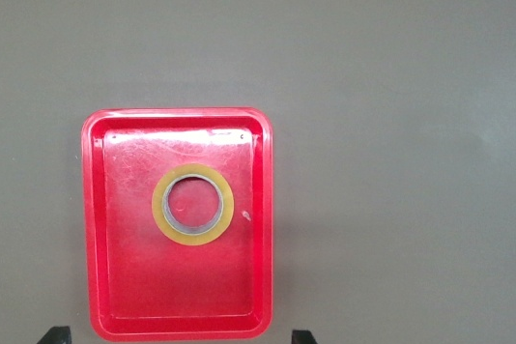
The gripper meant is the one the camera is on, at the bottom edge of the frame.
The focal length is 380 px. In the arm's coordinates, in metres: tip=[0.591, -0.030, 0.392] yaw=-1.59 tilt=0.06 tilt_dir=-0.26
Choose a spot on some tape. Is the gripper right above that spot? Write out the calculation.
Tape: pixel (186, 235)
Where the gripper would land: (195, 228)
Error right in the image ≈ -0.013 m
Error up in the image ≈ -0.006 m
Image right, in the arm's axes = (cos(yaw), sin(yaw)) = (cos(-1.59), sin(-1.59)) = (-0.019, -1.000)
Image up, in the arm's axes = (-sin(yaw), cos(yaw)) = (1.000, -0.019)
Move = error right × image right + error up × image up = -0.013 × (-0.019, -1.000) + (-0.006) × (1.000, -0.019) = (-0.006, 0.013) m
Goal = tip + move = (0.591, -0.030) + (-0.006, 0.013) = (0.585, -0.017) m
Length of the move = √((-0.006)² + 0.013²) = 0.014 m
Lined up (within 0.02 m)? 0.014 < 0.02, so yes
